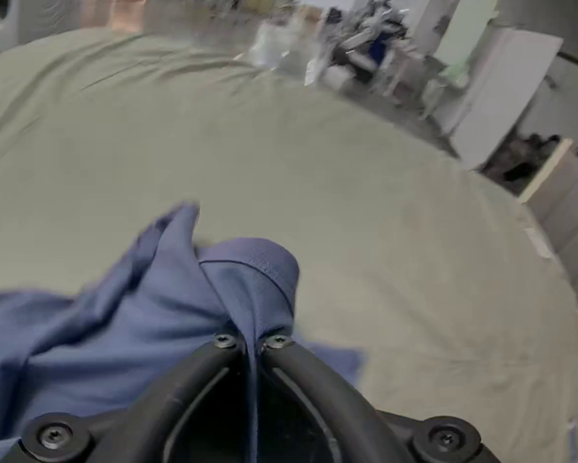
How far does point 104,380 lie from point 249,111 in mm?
518

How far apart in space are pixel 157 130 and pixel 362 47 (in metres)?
4.167

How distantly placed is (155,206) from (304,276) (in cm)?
18.1

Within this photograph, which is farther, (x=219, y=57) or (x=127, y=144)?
(x=219, y=57)

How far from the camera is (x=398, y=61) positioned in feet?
12.879

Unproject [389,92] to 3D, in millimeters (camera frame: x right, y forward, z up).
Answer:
(1575, 3695, 2031)

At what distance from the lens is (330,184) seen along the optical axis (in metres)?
0.450

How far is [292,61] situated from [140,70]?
3237mm

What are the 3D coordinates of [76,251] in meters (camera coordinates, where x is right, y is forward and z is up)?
(-0.193, 0.205, -0.023)

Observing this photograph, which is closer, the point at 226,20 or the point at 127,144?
the point at 127,144

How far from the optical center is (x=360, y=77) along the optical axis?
3.449m

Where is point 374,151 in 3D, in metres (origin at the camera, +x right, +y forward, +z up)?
(0.211, 0.638, 0.187)

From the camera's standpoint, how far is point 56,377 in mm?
110

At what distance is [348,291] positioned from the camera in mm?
316

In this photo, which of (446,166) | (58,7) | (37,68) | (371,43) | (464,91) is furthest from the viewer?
(371,43)

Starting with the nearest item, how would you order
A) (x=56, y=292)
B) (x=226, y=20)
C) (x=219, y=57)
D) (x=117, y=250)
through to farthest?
(x=56, y=292) < (x=117, y=250) < (x=219, y=57) < (x=226, y=20)

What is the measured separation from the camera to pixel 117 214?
0.820ft

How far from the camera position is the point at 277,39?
398.7 cm

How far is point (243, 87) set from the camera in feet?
1.977

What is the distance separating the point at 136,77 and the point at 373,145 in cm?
57.6

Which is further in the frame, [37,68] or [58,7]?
[58,7]

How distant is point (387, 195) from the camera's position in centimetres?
50.9

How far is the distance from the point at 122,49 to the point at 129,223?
63.0cm
